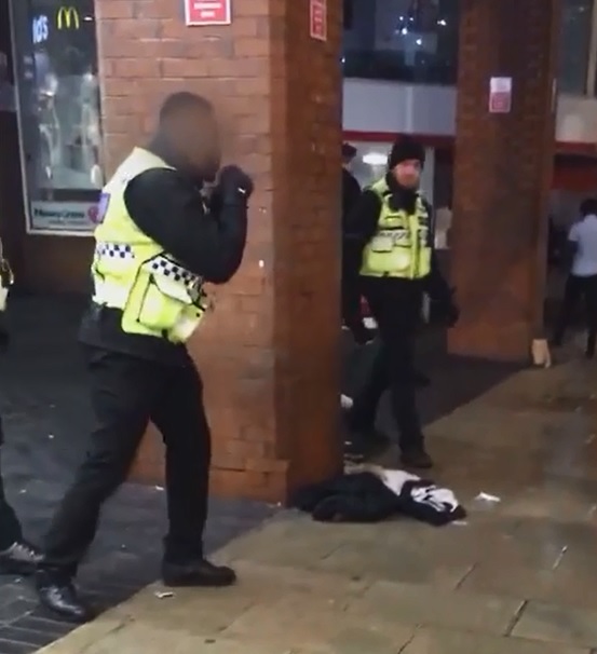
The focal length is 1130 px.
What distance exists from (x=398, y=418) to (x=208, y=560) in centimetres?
183

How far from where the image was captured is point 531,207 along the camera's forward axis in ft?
31.1

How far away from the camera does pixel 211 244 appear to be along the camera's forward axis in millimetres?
3689

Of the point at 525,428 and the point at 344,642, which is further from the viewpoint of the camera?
the point at 525,428

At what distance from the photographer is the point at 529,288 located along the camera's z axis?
9625 millimetres

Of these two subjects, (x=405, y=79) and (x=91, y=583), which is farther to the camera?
(x=405, y=79)

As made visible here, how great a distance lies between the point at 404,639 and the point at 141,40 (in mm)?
2907

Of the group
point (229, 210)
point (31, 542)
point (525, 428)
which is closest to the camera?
point (229, 210)

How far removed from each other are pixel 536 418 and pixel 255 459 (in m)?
2.73

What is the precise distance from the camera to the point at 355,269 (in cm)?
603

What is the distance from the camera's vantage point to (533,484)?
5.79 meters

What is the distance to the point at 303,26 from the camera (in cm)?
504

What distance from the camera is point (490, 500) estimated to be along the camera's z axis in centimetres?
546

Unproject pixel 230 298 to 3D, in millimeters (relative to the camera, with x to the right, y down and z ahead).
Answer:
(-314, -132, 5195)

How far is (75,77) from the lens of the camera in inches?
512

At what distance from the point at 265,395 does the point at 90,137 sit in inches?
331

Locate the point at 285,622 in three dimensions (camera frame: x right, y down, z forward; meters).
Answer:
(-0.05, 1.03, 3.94)

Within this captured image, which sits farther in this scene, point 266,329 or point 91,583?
point 266,329

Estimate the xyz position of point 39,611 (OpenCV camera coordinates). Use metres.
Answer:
(-0.92, 1.01, 4.01)

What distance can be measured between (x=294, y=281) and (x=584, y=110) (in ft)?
33.4

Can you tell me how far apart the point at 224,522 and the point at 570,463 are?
7.18ft

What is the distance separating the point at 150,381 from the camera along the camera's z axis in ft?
12.8

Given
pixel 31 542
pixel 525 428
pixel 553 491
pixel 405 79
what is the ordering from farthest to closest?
pixel 405 79 > pixel 525 428 > pixel 553 491 > pixel 31 542
